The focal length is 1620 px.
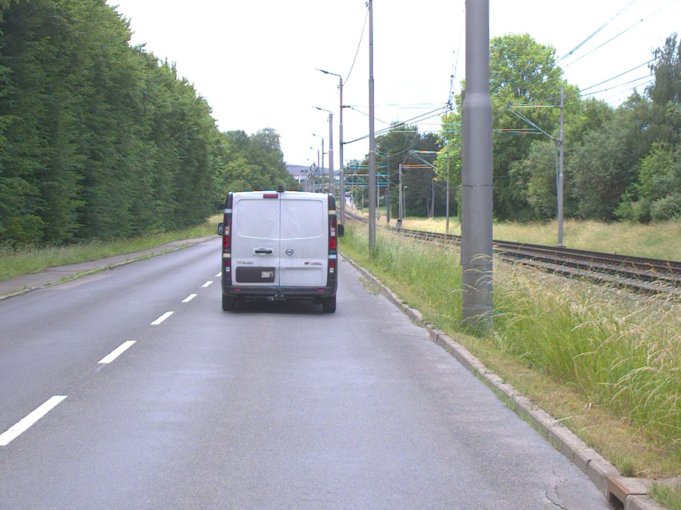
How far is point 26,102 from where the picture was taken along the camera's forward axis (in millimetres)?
50247

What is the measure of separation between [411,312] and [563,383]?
12.4 m

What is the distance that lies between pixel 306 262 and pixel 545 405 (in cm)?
1234

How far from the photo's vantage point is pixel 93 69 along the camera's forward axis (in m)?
63.4

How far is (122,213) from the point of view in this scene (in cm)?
7211

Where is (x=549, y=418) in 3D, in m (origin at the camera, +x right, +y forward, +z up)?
(1.55, 12.05, -1.20)

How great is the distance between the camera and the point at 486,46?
21755 millimetres

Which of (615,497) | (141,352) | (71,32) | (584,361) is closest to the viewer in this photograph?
(615,497)

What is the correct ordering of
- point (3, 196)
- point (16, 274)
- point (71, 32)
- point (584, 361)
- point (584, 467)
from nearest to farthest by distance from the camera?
point (584, 467) < point (584, 361) < point (16, 274) < point (3, 196) < point (71, 32)

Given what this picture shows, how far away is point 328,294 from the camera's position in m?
24.4

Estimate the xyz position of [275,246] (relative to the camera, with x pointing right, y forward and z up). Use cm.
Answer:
(-99, 2480, 14)

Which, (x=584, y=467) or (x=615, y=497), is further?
(x=584, y=467)

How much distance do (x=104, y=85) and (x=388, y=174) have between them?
1845cm

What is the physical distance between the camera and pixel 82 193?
2416 inches

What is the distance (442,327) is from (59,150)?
35.7 m

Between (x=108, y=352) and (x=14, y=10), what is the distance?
2967 centimetres

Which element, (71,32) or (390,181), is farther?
(71,32)

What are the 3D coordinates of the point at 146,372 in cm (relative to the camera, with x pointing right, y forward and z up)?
(-190, 1587, -115)

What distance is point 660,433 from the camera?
10.6m

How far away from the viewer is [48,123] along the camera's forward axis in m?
54.1

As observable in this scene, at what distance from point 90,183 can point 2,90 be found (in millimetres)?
24125

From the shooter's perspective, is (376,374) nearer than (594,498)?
No

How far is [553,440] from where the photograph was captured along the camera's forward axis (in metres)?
11.3
